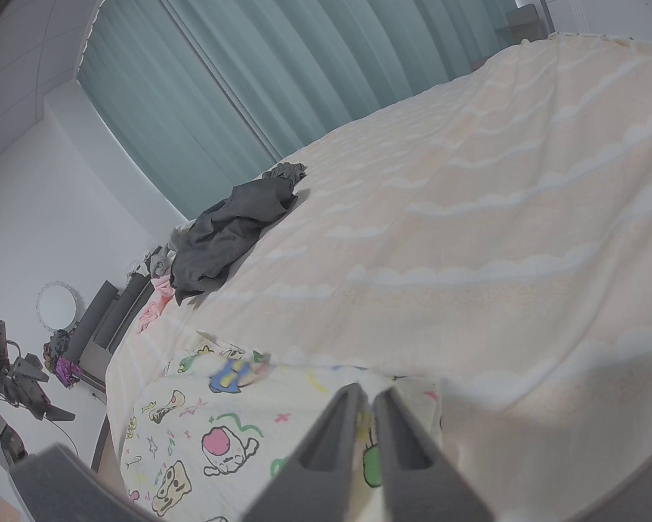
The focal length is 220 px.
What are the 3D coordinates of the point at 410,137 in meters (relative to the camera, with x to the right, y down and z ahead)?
(0.163, -0.250, 0.393)

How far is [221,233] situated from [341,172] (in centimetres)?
27.5

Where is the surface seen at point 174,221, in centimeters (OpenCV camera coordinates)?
(-174.8, -46.0, 234.0)

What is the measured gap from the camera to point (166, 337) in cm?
43.1

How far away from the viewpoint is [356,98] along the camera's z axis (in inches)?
45.14

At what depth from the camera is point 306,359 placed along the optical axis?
17.0 centimetres

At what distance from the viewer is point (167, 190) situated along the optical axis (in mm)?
2199

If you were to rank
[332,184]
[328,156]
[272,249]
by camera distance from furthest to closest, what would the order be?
1. [328,156]
2. [332,184]
3. [272,249]

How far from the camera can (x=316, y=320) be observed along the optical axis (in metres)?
0.19

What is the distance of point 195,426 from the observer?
11.1 centimetres

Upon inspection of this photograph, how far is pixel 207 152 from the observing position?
1.74m

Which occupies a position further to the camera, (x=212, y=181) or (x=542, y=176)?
(x=212, y=181)

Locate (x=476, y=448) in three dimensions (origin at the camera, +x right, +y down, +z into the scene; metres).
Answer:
(0.066, 0.086, 0.067)

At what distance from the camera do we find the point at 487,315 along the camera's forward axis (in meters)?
0.11

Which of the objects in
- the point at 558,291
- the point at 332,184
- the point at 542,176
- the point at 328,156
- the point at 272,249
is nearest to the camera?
the point at 558,291

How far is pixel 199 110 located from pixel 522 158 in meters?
2.05

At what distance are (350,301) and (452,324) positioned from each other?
0.276 ft

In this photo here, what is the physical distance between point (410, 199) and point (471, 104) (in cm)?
23.9

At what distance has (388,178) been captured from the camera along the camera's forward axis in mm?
283

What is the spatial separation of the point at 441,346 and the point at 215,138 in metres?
2.07

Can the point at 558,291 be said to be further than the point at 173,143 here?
No

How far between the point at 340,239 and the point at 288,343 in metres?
0.12

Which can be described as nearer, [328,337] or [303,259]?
[328,337]
